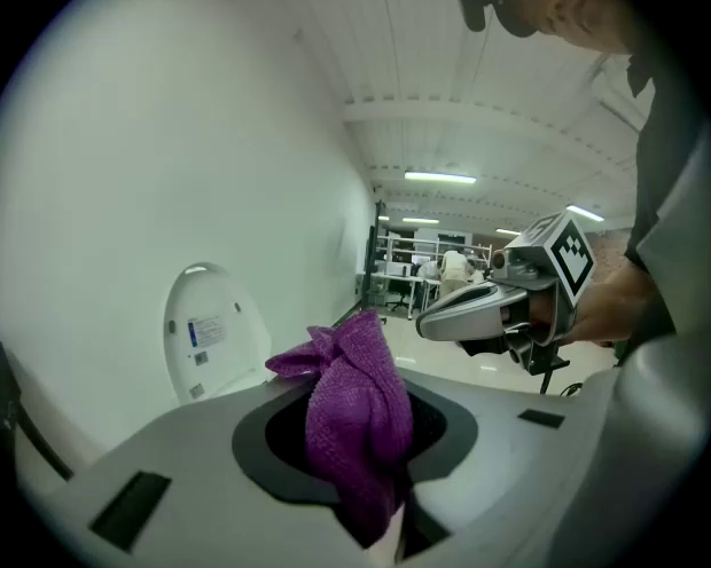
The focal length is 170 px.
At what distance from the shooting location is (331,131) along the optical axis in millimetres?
1404

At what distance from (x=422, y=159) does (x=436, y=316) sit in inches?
114.92

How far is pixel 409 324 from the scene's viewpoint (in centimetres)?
262.0

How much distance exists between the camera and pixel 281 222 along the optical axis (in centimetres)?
101.6

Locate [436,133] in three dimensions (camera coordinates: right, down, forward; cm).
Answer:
(99.1, -185.7, 160.2)

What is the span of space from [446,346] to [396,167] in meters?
2.828

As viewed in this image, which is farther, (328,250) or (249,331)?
(328,250)

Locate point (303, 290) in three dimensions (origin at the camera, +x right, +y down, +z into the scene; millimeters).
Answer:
(-416, 51, 1344)

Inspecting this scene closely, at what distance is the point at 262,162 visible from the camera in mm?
770

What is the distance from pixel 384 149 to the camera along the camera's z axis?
208.9 centimetres

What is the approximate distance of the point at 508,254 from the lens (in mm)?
135

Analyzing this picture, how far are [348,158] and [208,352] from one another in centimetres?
229.3

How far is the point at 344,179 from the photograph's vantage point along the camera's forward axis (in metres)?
1.843

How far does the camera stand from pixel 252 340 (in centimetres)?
66.5

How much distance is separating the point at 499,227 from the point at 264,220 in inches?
177.68

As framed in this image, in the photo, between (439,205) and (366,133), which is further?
(439,205)

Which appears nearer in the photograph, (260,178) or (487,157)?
(260,178)
